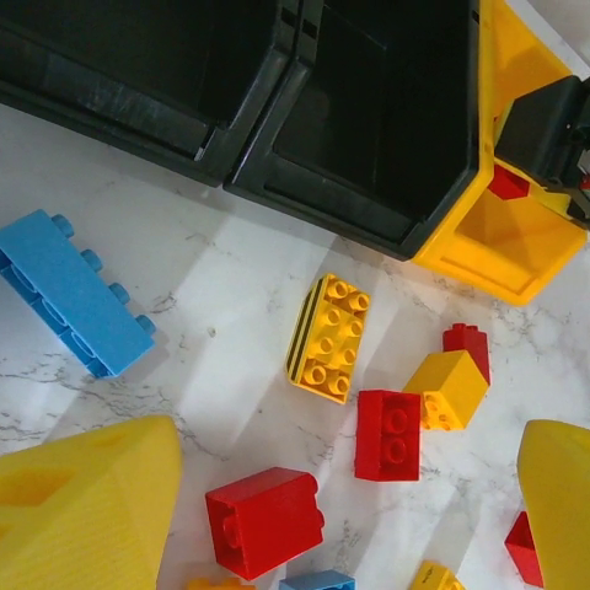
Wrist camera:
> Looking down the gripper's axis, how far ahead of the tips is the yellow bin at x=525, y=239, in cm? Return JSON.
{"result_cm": 27.0}
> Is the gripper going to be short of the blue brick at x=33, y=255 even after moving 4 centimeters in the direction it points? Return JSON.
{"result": true}
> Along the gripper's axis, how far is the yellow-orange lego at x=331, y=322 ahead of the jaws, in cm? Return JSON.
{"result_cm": 14.2}
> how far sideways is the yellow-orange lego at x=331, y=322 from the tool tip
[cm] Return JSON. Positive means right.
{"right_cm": -1.1}
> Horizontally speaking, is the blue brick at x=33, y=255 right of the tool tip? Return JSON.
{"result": false}
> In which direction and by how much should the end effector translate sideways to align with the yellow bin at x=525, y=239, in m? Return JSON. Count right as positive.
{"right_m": 0.130}
